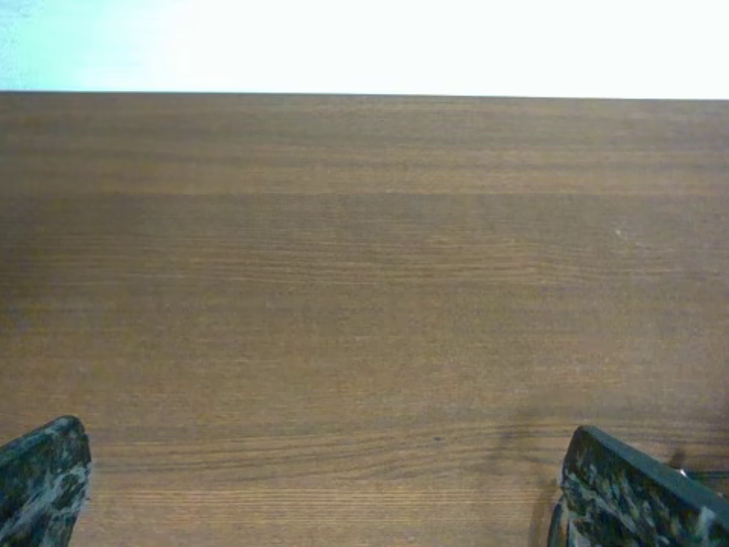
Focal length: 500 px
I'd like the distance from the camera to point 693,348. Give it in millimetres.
approx. 460 millimetres
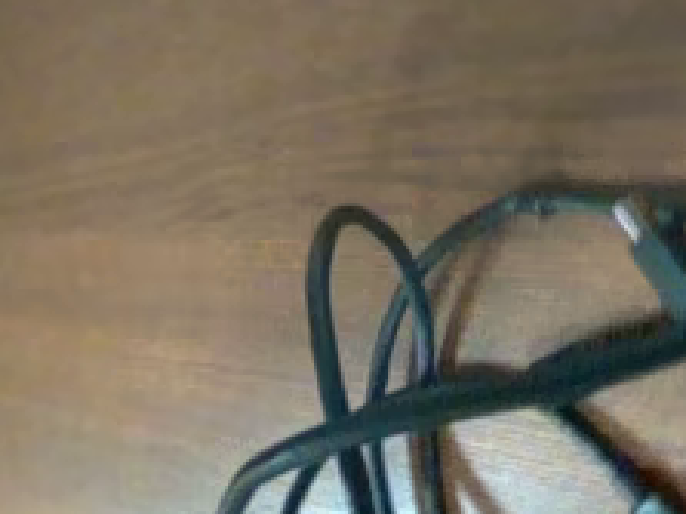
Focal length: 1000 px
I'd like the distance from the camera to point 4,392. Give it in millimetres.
approx. 562 millimetres
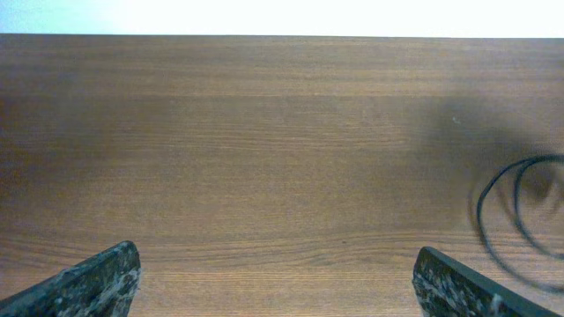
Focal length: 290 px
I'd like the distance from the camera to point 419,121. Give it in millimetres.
approx. 479 millimetres
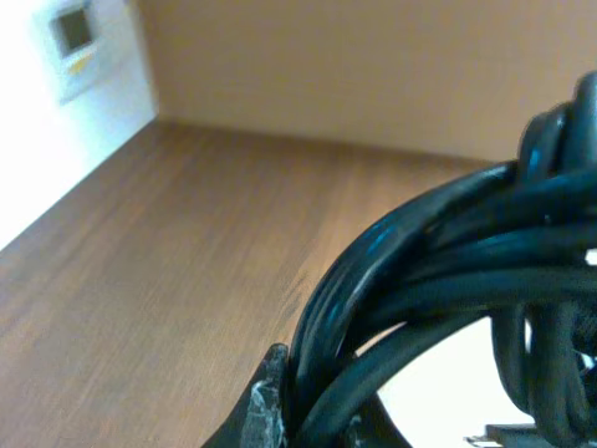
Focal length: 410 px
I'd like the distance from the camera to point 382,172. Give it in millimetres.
approx. 728 millimetres
